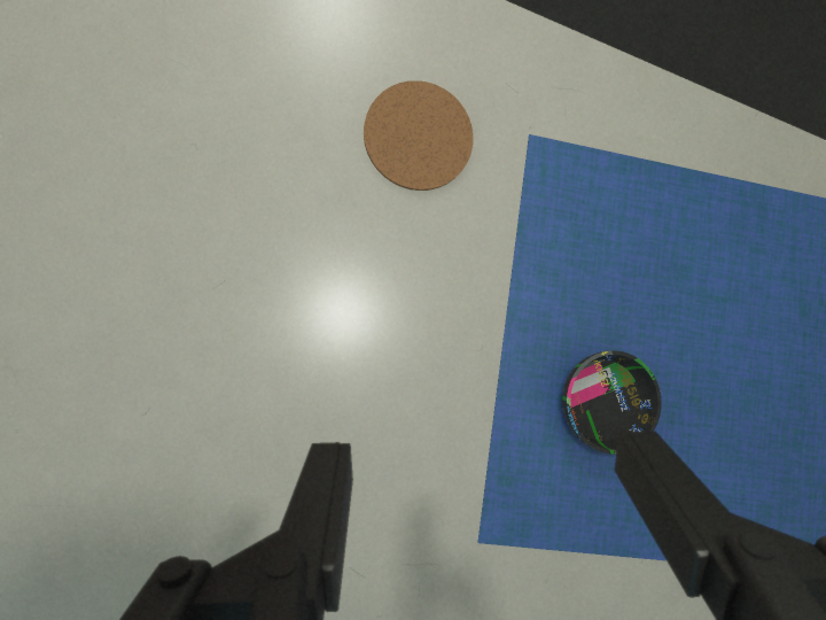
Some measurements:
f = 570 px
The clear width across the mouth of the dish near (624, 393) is 0.07 m.
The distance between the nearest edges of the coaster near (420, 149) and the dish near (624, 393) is 0.17 m.
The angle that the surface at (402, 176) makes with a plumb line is 90 deg.
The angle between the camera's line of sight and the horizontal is 79 deg.
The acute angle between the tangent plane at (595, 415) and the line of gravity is 90 deg.
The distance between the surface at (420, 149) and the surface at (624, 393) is 0.25 m.
